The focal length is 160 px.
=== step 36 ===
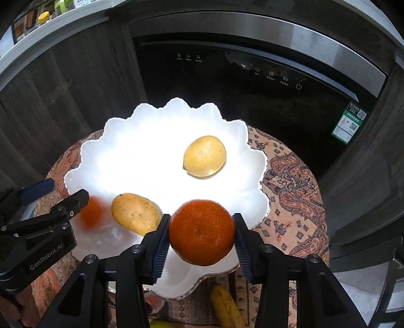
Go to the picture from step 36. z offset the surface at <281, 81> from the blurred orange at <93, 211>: 6 centimetres.
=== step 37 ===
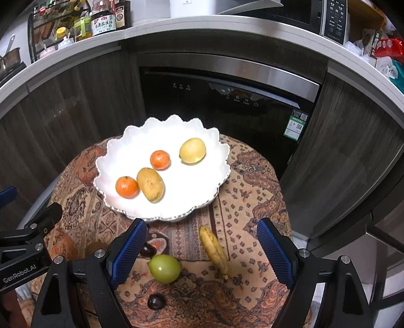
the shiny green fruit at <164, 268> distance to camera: 19 centimetres.
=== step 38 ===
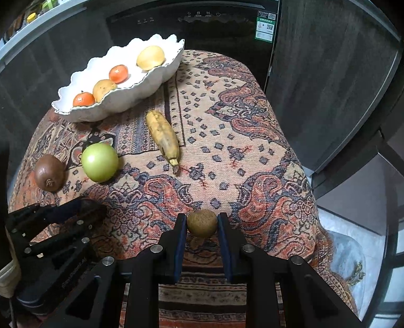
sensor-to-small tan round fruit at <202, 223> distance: 10 centimetres.
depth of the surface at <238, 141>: 19 centimetres.
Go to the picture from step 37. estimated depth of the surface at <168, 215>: 28 centimetres.
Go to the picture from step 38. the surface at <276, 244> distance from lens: 13 centimetres.
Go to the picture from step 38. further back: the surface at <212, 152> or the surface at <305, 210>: The surface at <212, 152>.
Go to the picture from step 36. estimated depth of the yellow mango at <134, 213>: 18 centimetres.
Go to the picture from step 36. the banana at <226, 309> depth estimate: 12 centimetres.
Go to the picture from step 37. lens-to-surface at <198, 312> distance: 17 centimetres.
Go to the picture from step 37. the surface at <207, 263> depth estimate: 23 centimetres.
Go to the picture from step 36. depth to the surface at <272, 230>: 20 centimetres.
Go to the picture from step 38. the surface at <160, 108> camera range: 24 centimetres.
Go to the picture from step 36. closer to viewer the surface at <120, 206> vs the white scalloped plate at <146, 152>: The surface at <120, 206>.
